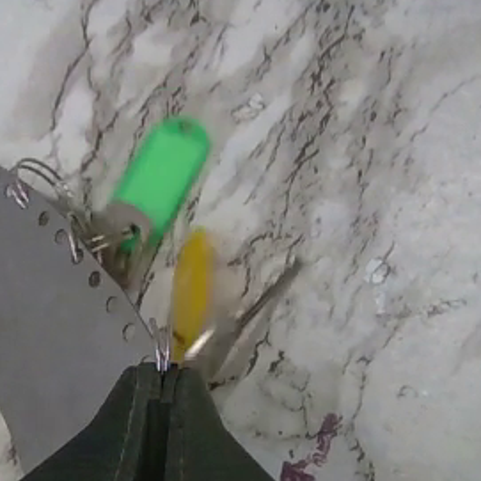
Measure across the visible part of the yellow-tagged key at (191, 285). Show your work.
Real size ≈ 3.7 cm
Opposite edges: (191, 229), (191, 346)
Size in pixels = 346 - 229 = 117 px
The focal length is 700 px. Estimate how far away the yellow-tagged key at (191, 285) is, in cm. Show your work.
Distance = focal length · real size / size in pixels = 700 · 3.7 / 117 = 22.1 cm
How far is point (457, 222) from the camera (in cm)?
19.5
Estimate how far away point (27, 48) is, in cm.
25.9
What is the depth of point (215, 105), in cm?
22.8
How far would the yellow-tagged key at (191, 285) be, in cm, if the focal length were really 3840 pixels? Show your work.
Distance = focal length · real size / size in pixels = 3840 · 3.7 / 117 = 121.4 cm
